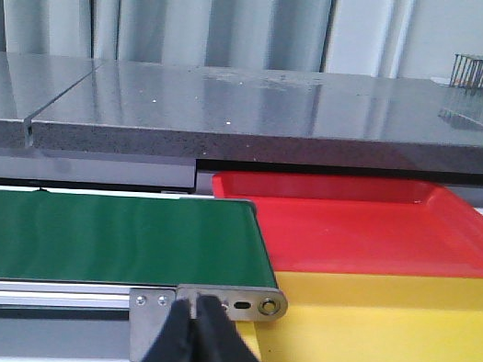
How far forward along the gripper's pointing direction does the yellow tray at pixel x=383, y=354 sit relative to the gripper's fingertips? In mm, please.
206

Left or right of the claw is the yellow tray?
right

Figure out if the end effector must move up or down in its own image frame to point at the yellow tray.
down

